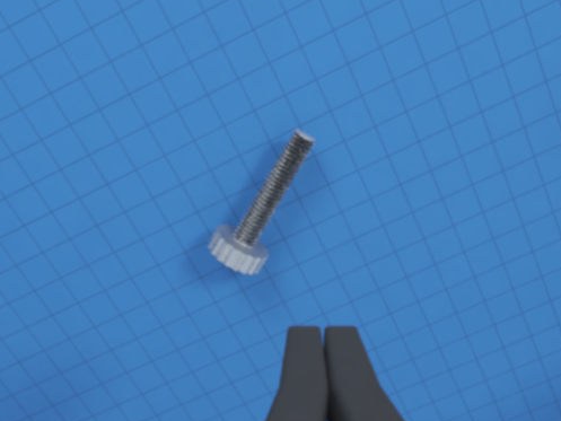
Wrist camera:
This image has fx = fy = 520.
The distance between the lens and the bolt @ (244, 238) is 244 mm.
Pixel (195, 80) has a depth from the camera of 240 mm.
From the lens, pixel (394, 124) is about 247 mm away.
